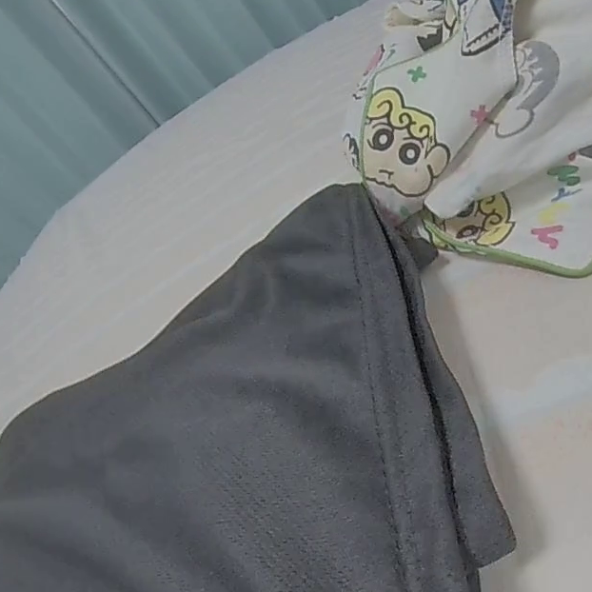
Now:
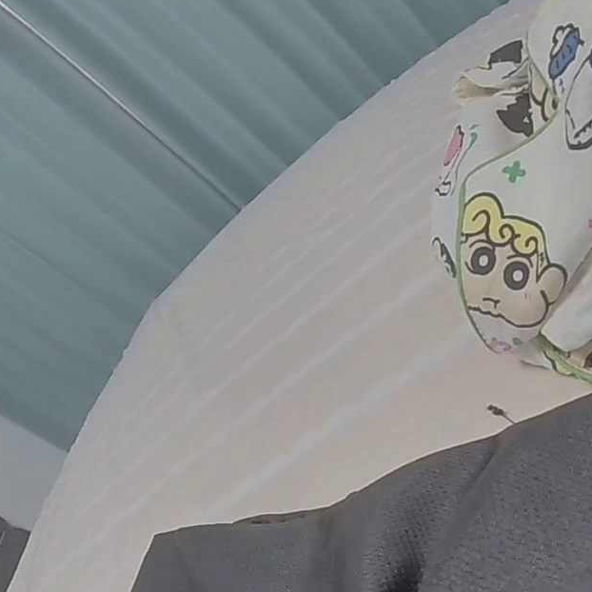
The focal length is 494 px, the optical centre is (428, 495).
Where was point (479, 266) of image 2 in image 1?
[379, 143]
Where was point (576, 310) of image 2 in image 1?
[453, 185]
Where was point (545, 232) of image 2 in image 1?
[436, 121]
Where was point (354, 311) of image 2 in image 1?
[263, 205]
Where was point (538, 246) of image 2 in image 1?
[429, 131]
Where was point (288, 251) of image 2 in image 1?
[206, 158]
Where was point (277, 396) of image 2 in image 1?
[180, 277]
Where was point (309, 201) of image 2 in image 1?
[234, 116]
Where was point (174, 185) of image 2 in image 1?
[96, 92]
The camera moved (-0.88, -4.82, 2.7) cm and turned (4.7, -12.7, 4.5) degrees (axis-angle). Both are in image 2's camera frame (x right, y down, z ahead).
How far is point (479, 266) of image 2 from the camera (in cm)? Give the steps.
Match in image 1: (379, 143)
Lens distortion: too large to triangulate
Depth: about 15.2 cm
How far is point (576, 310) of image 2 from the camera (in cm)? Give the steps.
Match in image 1: (453, 185)
Lens distortion: too large to triangulate
Depth: about 14.1 cm
